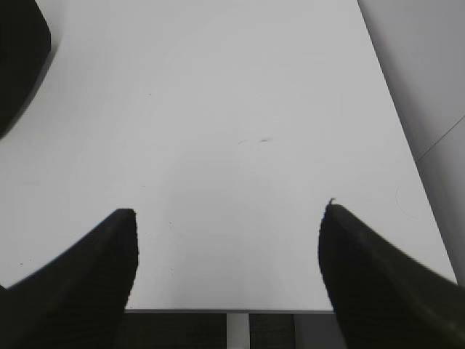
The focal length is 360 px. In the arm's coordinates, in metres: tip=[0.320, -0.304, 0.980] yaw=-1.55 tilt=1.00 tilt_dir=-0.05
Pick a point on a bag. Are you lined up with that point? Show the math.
Bag: pixel (18, 59)
Where the gripper would land, going straight down: (199, 324)
Error right in the picture ~ -0.180 m
Error up in the picture ~ 0.222 m
Picture right, in the arm's axes = (cos(yaw), sin(yaw)) = (cos(-1.55), sin(-1.55)) = (0.021, -1.000)
Picture up, in the arm's axes = (-sin(yaw), cos(yaw)) = (1.000, 0.021)
Move = error right * picture right + error up * picture up = -0.180 * (0.021, -1.000) + 0.222 * (1.000, 0.021) = (0.218, 0.185) m
Target = tip + move = (0.320, -0.304) + (0.218, 0.185) = (0.538, -0.119) m
Distance to move = sqrt(0.218**2 + 0.185**2) = 0.286 m
Lined up (within 0.02 m)? 0.286 >= 0.02, so no
